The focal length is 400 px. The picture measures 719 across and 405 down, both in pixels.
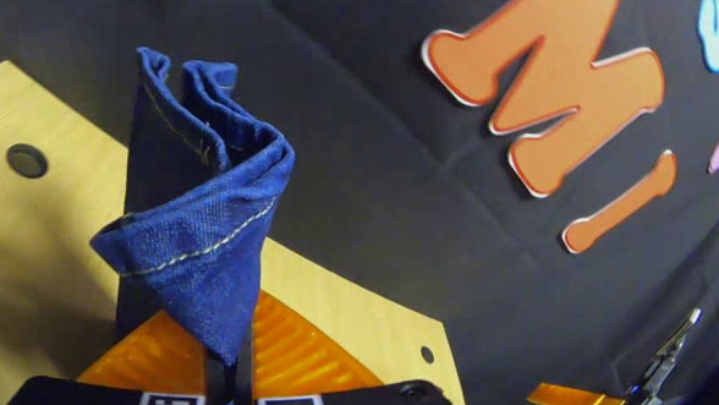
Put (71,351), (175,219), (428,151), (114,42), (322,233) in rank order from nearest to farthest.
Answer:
(175,219) < (71,351) < (114,42) < (428,151) < (322,233)

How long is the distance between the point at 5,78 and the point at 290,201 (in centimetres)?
49.0

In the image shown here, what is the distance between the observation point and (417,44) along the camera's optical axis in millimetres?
420

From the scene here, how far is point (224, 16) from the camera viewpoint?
36.8 centimetres

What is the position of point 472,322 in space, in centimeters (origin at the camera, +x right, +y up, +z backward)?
(32.4, -37.2, -99.5)

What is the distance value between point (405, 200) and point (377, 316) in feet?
1.03

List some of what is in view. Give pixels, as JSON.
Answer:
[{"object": "jeans", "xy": [197, 209]}]

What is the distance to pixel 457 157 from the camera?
0.54 metres

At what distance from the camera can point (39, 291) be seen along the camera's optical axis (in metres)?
0.28

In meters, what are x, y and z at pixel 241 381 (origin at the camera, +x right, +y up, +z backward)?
(-0.025, -0.053, -0.088)

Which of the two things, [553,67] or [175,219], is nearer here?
[175,219]

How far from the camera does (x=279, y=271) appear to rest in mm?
641

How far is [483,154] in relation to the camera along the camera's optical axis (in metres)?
0.54

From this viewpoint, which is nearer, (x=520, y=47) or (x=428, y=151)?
(x=520, y=47)

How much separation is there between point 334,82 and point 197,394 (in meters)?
0.44

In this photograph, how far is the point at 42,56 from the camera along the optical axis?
346 mm

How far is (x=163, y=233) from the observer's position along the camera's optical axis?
7.9 cm

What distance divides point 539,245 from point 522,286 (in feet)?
0.64
